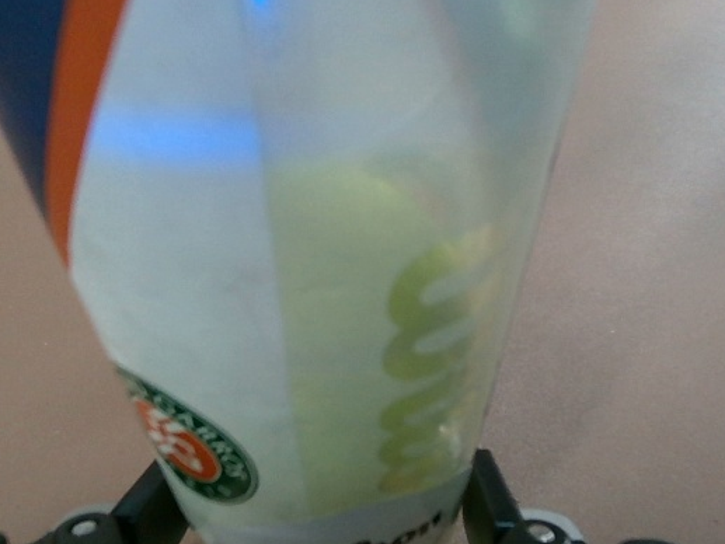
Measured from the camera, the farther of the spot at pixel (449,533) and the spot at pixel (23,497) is the spot at pixel (23,497).
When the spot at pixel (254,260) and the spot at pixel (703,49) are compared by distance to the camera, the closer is the spot at pixel (254,260).
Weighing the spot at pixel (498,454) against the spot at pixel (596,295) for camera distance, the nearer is the spot at pixel (498,454).
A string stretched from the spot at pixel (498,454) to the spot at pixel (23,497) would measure 17.6 cm.
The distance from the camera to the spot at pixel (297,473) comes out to 9.5 cm.
